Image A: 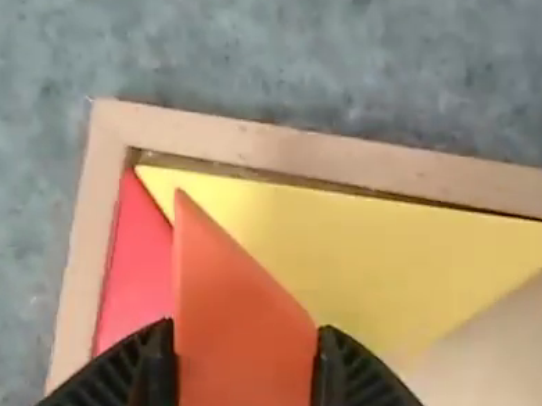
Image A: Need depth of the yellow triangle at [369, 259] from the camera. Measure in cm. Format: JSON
{"value_cm": 13.5}
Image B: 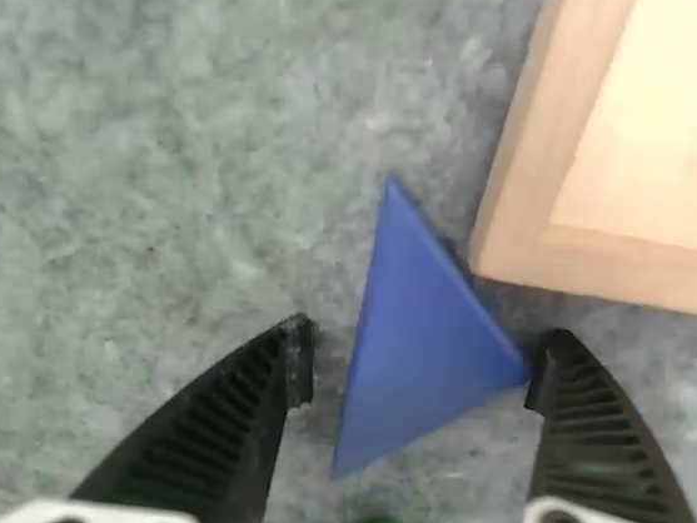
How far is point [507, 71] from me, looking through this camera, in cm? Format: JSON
{"value_cm": 9.7}
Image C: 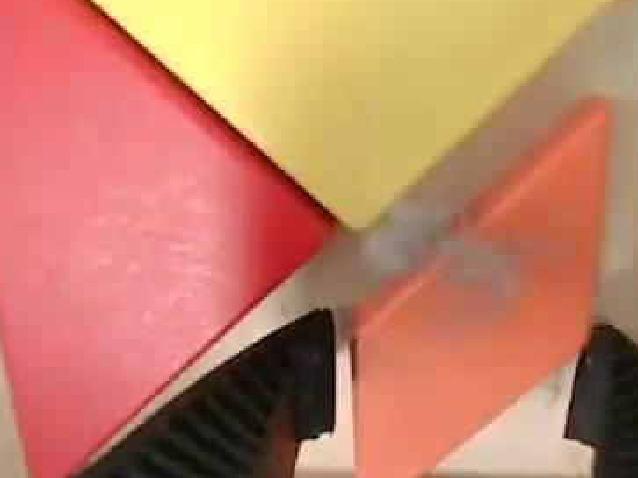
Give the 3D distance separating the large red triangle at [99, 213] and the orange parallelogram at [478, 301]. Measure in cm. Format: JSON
{"value_cm": 5.5}
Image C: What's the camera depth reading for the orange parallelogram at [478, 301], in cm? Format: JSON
{"value_cm": 11.6}
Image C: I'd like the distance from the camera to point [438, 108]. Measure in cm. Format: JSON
{"value_cm": 10.1}
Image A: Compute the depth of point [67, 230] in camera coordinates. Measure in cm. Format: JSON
{"value_cm": 15.3}
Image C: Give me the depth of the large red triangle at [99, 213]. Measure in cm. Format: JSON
{"value_cm": 11.3}
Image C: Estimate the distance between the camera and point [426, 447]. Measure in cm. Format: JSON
{"value_cm": 12.9}
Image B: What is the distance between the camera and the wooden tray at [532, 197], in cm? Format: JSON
{"value_cm": 9.8}
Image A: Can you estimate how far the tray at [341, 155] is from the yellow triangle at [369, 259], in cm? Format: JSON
{"value_cm": 2.3}
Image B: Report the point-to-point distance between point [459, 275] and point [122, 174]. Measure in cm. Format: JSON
{"value_cm": 6.6}
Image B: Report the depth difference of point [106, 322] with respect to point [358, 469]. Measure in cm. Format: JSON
{"value_cm": -2.5}
